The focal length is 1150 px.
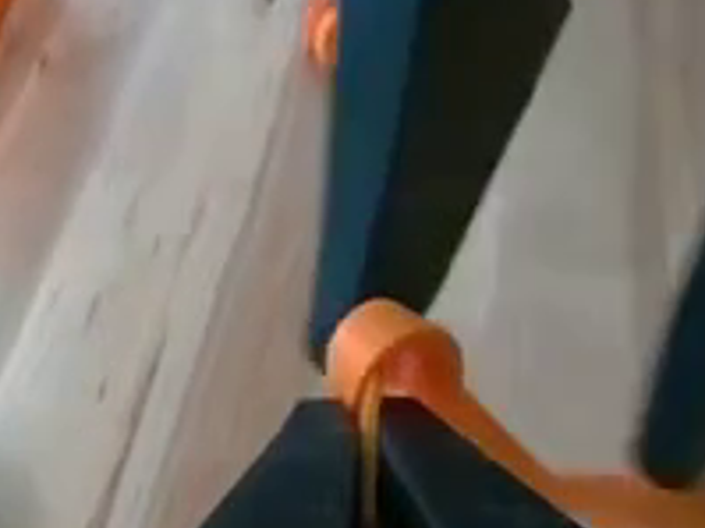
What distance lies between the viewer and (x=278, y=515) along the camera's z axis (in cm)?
7.9

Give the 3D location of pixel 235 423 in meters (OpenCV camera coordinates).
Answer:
(-0.030, 0.040, 0.288)

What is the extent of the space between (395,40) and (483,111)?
22 millimetres

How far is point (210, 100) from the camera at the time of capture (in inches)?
15.33

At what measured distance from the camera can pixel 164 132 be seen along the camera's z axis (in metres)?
0.382

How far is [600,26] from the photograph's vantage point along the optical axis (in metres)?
0.382

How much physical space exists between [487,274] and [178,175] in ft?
0.361

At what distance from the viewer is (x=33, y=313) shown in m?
0.330

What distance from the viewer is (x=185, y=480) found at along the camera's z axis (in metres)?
0.279

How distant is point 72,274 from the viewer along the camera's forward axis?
339 millimetres

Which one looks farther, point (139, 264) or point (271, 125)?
point (271, 125)

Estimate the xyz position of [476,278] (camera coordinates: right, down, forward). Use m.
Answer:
(0.032, 0.004, 0.311)

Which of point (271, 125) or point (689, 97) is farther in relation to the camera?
point (271, 125)

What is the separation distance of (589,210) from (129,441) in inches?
5.48

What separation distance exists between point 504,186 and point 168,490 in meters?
0.131

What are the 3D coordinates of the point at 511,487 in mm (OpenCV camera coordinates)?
(12, 16, 86)

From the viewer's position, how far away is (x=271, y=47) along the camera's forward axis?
0.407 m

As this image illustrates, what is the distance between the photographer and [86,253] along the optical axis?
0.345 meters

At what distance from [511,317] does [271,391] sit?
2.54 inches
